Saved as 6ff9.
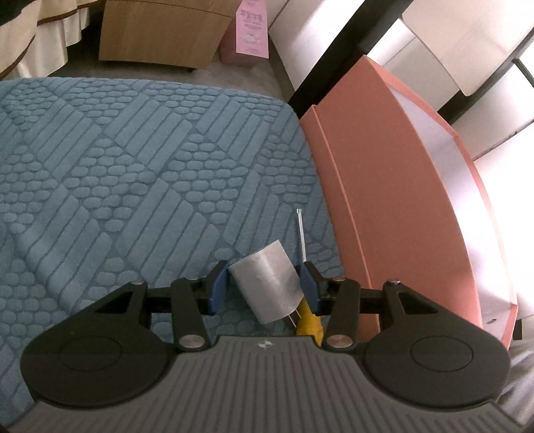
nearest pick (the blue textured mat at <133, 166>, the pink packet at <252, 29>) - The blue textured mat.
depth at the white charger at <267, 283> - 13.7cm.
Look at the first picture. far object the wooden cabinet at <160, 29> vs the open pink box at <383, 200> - The wooden cabinet.
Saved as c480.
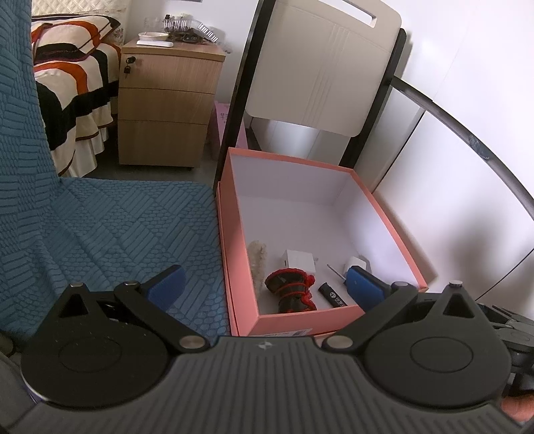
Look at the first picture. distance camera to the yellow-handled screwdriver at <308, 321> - 15.9cm.
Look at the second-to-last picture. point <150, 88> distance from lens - 20.5cm.
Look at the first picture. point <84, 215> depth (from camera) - 14.0cm.
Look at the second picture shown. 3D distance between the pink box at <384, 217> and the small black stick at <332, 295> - 19.0cm.
